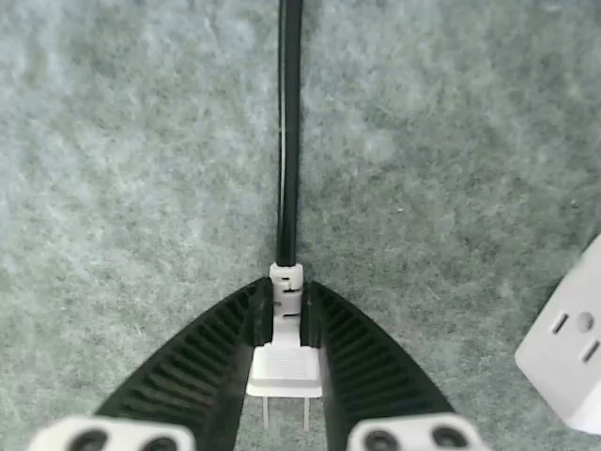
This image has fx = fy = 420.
Camera-to-held plug @ (284, 365) range?
A: 58 millimeters
B: 27 millimeters
C: 274 millimeters
D: 126 millimeters
Answer: D
What's the 3D distance the held plug @ (284, 365) to the grey carpet @ (114, 141)?
A: 78 millimeters
B: 40 millimeters
Answer: A
Length of the straight line joining the spot at (391, 365) and the white socket block @ (568, 352)?
A: 108 millimeters
B: 57 millimeters
Answer: B
Find the distance between the spot at (367, 334) and the spot at (467, 349).
A: 49 millimeters
B: 505 millimeters
C: 232 millimeters
D: 107 millimeters
Answer: A
Which is the closer of the two, the grey carpet @ (114, 141) or the spot at (467, 349)?
A: the spot at (467, 349)
B: the grey carpet @ (114, 141)
Answer: B
Range to the white socket block @ (568, 352)?
A: 194 millimeters
B: 326 millimeters
C: 115 millimeters
D: 548 millimeters
Answer: C
Compute the depth of the spot at (391, 365) in camera coordinates.
A: 93 millimeters
B: 199 millimeters
Answer: A
